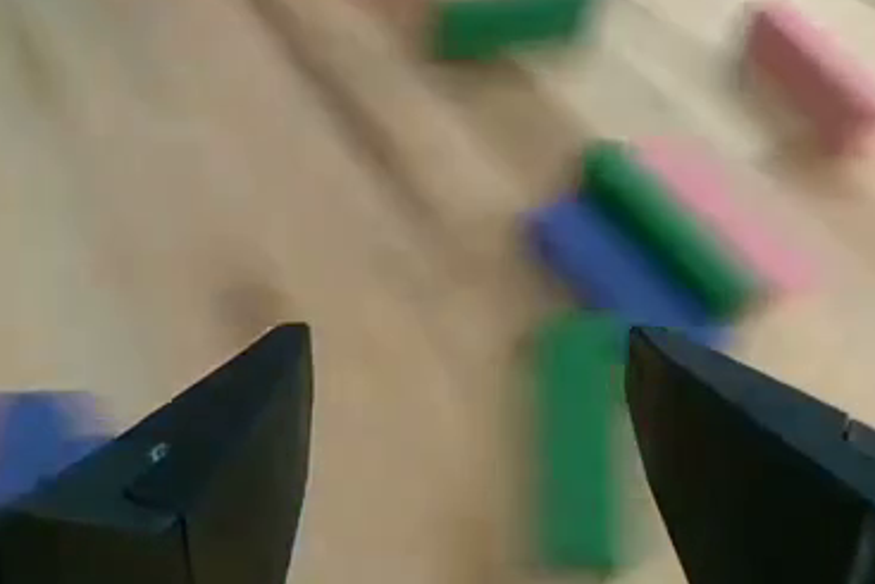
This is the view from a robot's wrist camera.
how much do we translate the arm in the plane perpendicular to the gripper's axis to target the green block located at <578, 437>
Answer:
Translate 1.3 in to the right and 3.0 in down.
From the tips of the fingers, how far forward along the approach axis is the green block located at <578, 437>?
Answer:
Still 3.3 in.
